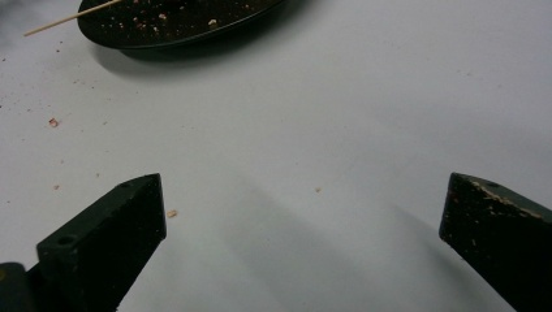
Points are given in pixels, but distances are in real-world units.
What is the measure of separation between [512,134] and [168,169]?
163mm

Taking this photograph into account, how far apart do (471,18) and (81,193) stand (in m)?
0.25

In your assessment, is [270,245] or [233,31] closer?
[270,245]

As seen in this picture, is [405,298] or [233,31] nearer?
[405,298]

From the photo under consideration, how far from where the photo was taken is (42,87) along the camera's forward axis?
21.9cm

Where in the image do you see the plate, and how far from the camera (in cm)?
[176, 30], 20.1 cm

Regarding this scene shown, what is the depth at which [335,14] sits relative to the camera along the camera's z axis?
0.20 m

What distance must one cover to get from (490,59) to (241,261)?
165 mm

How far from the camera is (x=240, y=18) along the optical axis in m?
0.18

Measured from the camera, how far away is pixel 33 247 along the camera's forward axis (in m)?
0.13

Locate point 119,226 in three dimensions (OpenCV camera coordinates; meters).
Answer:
(-0.036, 0.016, 0.065)

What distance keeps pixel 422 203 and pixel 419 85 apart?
69 millimetres

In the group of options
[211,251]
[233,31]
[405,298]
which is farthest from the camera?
[233,31]

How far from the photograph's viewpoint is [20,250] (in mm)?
134

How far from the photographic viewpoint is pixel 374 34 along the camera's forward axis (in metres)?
0.18

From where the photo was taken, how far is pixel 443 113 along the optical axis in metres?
0.14

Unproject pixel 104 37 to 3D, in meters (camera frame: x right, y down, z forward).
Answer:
(-0.123, -0.086, 0.203)

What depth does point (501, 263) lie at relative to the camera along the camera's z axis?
0.07m
